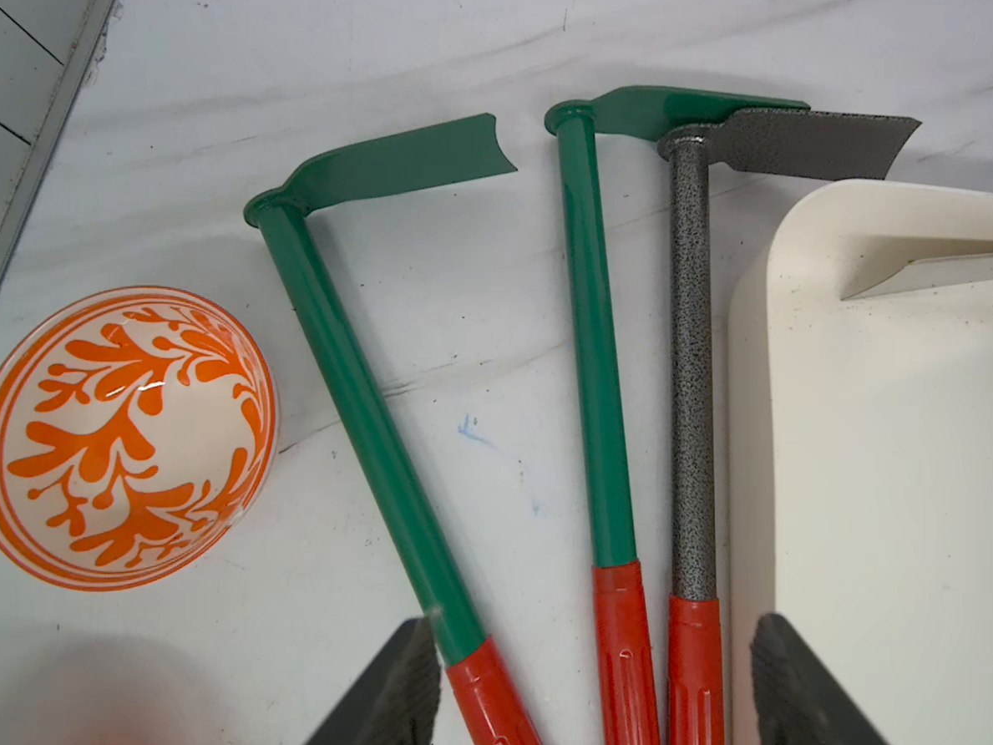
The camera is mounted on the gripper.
[request] Could you work out how far sideways the hand has to go to line up with the orange-patterned plate at (124, 438) (inches)?
[reply] Left by 8.1 inches
[request] Could you work out how far sideways the hand has to go to line up with the green hoe at (596, 356) (inches)?
[reply] Right by 0.6 inches
[request] Forward distance along the tool axis, fingertips to the orange-patterned plate at (124, 438) (inches)?
[reply] Approximately 5.8 inches
[request] Still short of the green hoe at (596, 356) after the jaws advance 10 inches straight ahead? (yes/no)
[reply] No
